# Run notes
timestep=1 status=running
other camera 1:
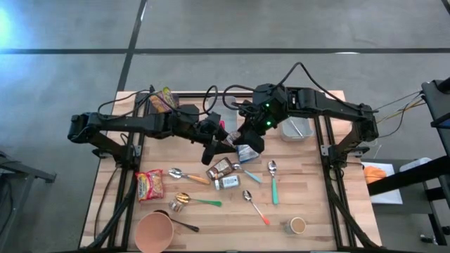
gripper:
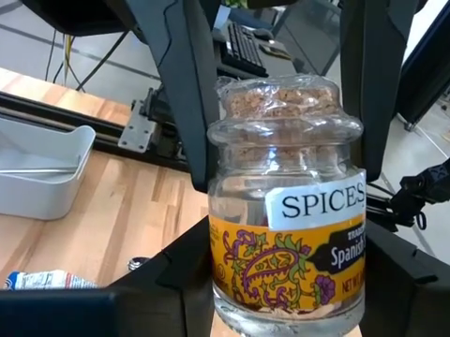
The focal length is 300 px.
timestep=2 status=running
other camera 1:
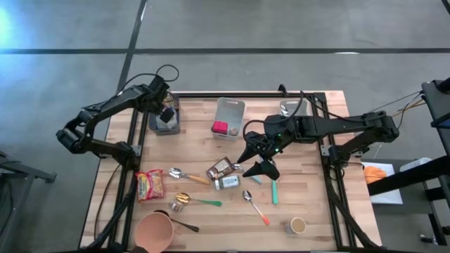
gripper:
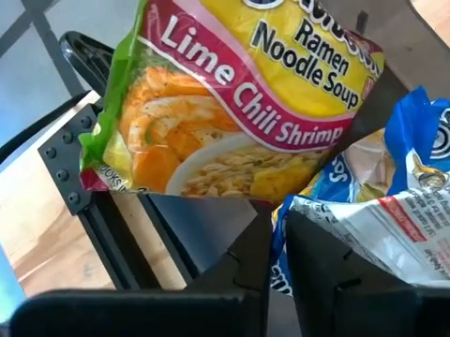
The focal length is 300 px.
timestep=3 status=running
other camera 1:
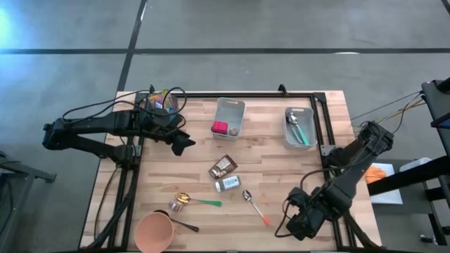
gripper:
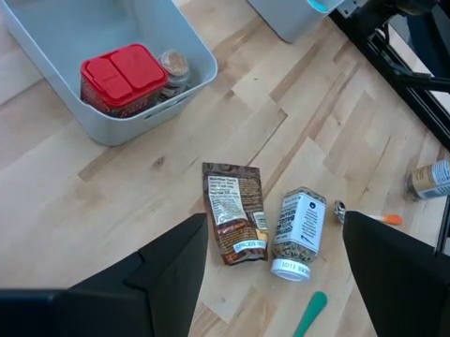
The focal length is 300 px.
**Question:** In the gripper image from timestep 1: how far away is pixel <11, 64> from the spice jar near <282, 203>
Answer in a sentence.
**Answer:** It comes to 2.77 meters.

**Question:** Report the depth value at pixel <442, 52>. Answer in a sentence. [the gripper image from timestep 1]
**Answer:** I'd estimate 3.49 meters.

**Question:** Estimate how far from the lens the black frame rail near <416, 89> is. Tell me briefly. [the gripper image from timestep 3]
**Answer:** Around 0.61 meters.

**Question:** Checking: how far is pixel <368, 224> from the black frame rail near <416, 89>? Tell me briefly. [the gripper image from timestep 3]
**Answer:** Close to 0.66 meters.

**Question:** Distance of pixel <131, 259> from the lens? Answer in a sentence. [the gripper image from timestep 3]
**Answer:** The depth is 0.07 meters.

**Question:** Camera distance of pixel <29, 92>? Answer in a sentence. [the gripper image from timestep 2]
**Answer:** I'd say 1.47 meters.

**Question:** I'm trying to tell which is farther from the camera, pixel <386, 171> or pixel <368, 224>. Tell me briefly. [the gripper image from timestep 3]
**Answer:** Looks like pixel <386, 171>.

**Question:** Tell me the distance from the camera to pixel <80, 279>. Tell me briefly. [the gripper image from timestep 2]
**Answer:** Somewhere near 0.27 meters.

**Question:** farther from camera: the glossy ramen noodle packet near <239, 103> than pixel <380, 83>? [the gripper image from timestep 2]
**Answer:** No

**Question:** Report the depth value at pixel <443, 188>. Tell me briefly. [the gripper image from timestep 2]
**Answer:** Depth: 0.09 meters.

